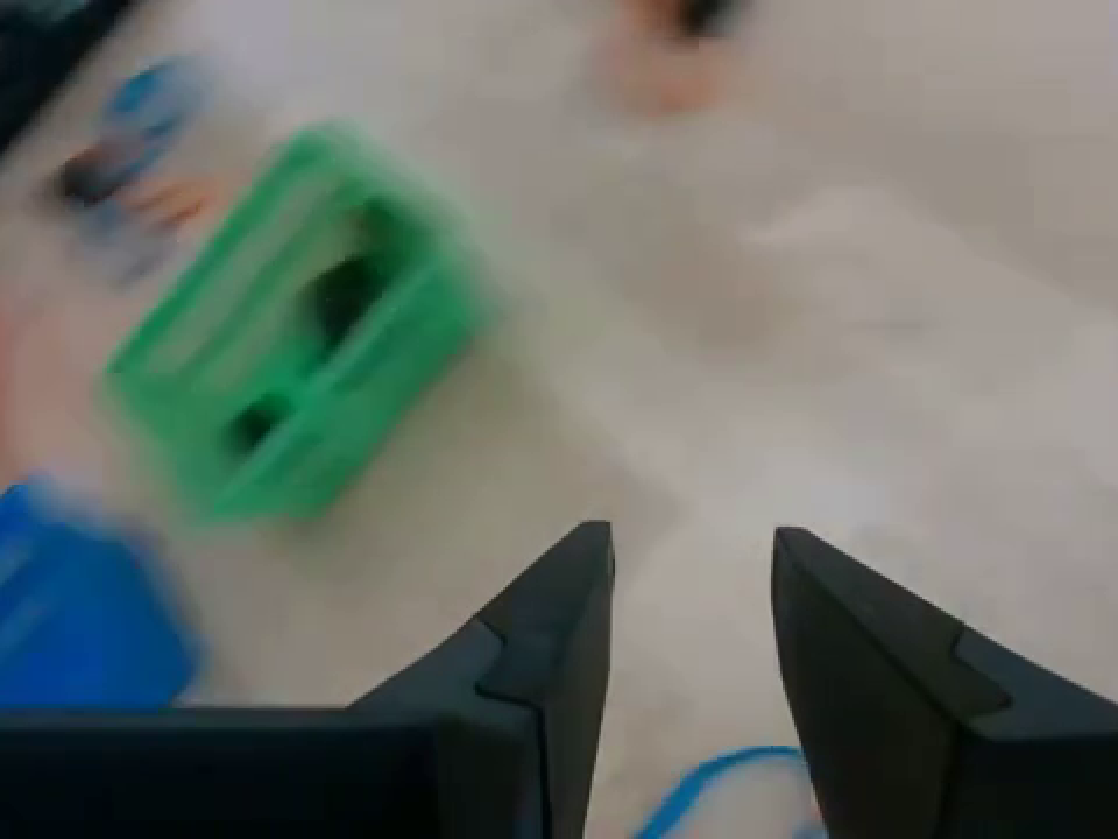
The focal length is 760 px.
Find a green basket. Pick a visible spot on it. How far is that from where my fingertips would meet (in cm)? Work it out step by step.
Where the fingertips would meet: pixel (699, 553), depth: about 10.9 cm
Green basket: pixel (269, 374), depth: about 36.9 cm
Forward = object depth - fingertip depth = 36.9 - 10.9 = 26.0 cm
Right of the fingertips: about -18.6 cm
Down from the fingertips: about -4.4 cm
Total distance = sqrt(forward^2 + right^2 + down^2) = sqrt(26.0^2 + (-18.6)^2 + (-4.4)^2) = 32.3 cm
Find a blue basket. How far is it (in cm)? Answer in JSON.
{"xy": [36, 625], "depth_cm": 36.6}
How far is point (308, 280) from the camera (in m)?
0.36
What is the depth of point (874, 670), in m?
0.07
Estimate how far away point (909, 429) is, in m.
0.26
